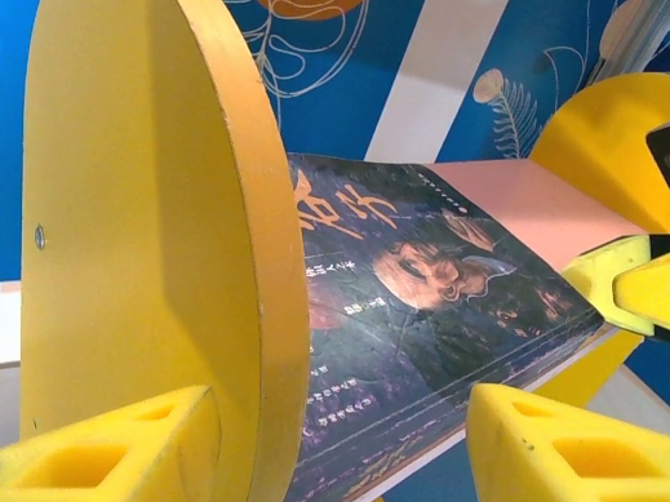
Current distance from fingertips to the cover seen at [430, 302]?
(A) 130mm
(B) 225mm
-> A
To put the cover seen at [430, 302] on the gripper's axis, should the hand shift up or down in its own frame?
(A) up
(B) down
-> B
